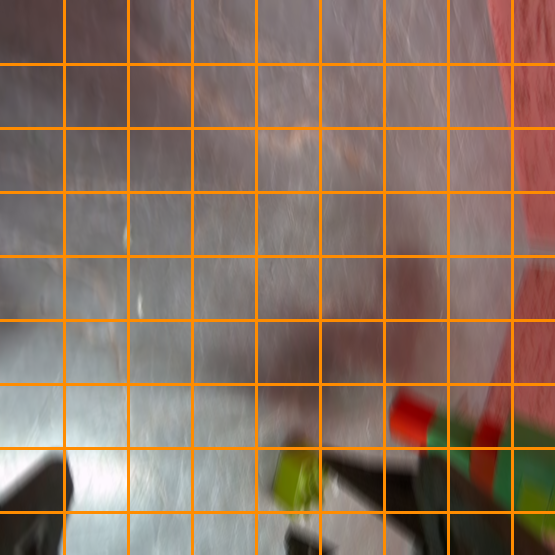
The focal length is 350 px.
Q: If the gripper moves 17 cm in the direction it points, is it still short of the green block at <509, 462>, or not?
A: no
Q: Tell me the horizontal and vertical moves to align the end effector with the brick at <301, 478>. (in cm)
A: right by 3.9 cm, then down by 13.6 cm
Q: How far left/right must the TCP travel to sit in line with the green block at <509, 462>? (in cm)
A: right by 21.9 cm
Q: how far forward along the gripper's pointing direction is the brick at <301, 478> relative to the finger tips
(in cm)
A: about 9.0 cm
